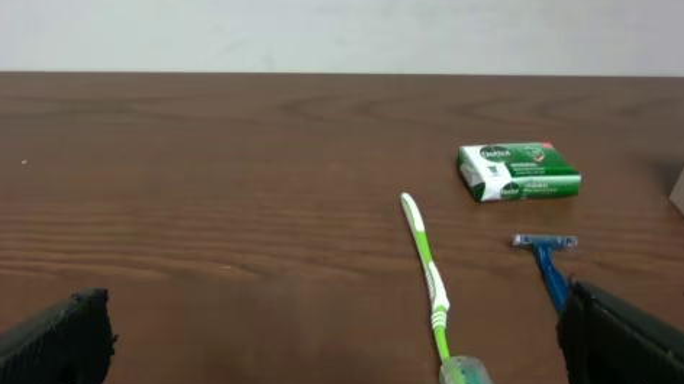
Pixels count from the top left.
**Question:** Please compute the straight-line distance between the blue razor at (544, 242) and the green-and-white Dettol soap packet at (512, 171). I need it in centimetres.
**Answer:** 6.6 centimetres

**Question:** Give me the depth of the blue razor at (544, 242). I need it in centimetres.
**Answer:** 33.8 centimetres

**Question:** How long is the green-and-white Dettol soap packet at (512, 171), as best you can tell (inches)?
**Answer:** 3.6 inches

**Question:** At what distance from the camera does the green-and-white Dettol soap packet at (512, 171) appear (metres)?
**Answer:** 0.383 metres

